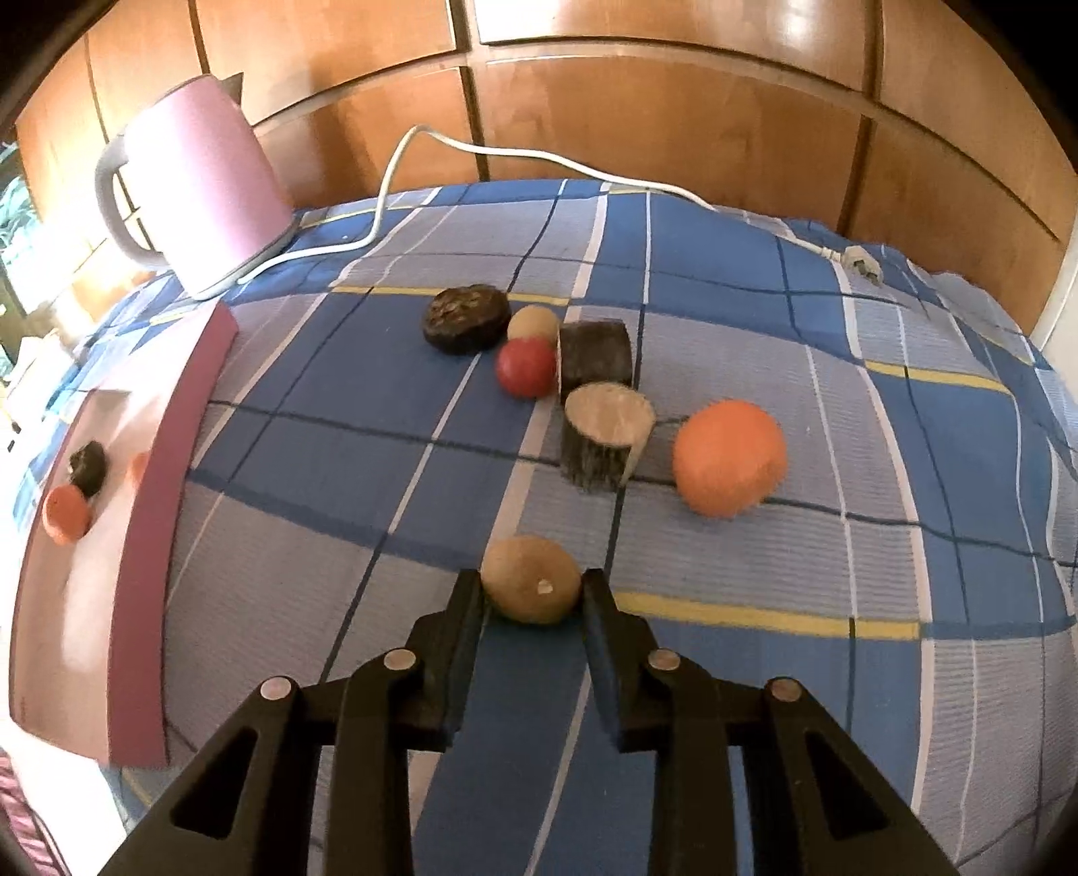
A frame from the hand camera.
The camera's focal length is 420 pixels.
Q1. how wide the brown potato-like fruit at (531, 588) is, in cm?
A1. 3

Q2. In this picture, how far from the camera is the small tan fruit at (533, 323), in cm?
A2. 17

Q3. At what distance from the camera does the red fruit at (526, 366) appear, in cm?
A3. 16

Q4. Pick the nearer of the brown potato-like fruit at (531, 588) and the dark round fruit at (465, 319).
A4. brown potato-like fruit

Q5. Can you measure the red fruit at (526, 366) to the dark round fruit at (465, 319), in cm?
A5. 4

